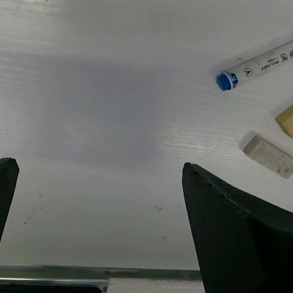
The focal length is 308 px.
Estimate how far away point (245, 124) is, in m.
0.282
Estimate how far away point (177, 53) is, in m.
0.251
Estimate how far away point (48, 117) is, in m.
0.262
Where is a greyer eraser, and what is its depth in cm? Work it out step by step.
Pixel: (270, 156)
Edge pixels: (264, 166), (277, 147)
Span in pixels = sqrt((277 - 264)**2 + (166 - 147)**2) = 23 px
Physical span ~ 2.1 cm
Depth = focal length * physical span / span in pixels = 308 * 2.1 / 23 = 28.1 cm
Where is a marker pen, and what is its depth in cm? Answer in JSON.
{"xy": [290, 56], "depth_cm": 24.7}
